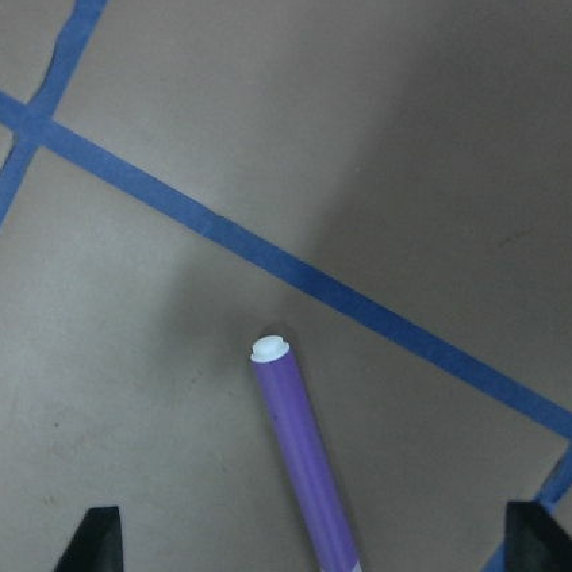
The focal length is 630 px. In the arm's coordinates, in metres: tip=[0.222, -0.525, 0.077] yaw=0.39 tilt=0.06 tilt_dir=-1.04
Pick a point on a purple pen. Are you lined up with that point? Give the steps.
Purple pen: pixel (273, 359)
Going straight down, the gripper lands at: (293, 413)
Offset right in the image ≈ -0.007 m
Offset up in the image ≈ 0.021 m
Image right, in the arm's axes = (cos(yaw), sin(yaw)) = (cos(0.39), sin(0.39)) = (0.925, 0.380)
Image up, in the arm's axes = (-sin(yaw), cos(yaw)) = (-0.380, 0.925)
Move = offset right × image right + offset up × image up = -0.007 × (0.925, 0.380) + 0.021 × (-0.380, 0.925) = (-0.014, 0.017) m
Goal = tip + move = (0.222, -0.525) + (-0.014, 0.017) = (0.208, -0.508) m
Distance to move = √((-0.014)² + 0.017²) = 0.022 m
Lined up (within 0.02 m)? 0.022 ≥ 0.02, so no
